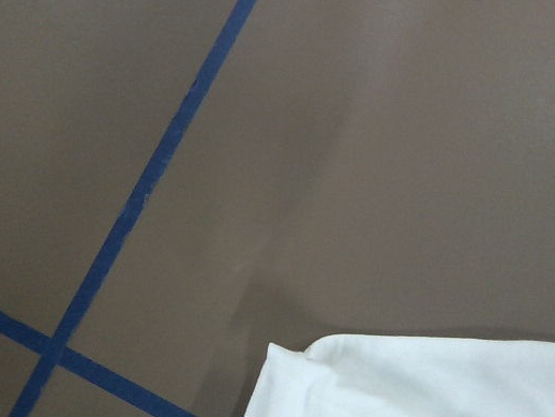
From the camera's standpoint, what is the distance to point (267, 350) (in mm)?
258

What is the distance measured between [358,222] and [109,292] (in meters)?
0.137

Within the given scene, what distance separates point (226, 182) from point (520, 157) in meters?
0.162

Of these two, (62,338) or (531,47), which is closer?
(62,338)

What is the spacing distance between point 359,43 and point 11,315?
24.1 cm

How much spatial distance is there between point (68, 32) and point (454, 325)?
0.269 meters

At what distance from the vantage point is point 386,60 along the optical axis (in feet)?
0.931

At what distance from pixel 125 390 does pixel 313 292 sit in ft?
0.355

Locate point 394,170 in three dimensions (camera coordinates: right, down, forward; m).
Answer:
(0.064, -0.021, 0.274)

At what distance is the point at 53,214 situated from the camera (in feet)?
0.878

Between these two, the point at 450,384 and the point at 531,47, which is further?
the point at 531,47

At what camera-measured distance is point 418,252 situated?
10.52 inches

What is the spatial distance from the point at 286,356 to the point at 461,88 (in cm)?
17.6

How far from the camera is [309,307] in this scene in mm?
262

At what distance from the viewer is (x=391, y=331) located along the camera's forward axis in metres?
0.261

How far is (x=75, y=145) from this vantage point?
0.274 meters

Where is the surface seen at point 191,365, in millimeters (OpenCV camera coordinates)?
(-44, 80, 257)

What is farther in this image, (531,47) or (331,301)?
(531,47)

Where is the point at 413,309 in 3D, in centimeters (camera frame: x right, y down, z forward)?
(7.1, 5.3, 26.3)

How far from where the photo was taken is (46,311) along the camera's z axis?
0.260 m

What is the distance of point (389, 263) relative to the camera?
10.48 inches
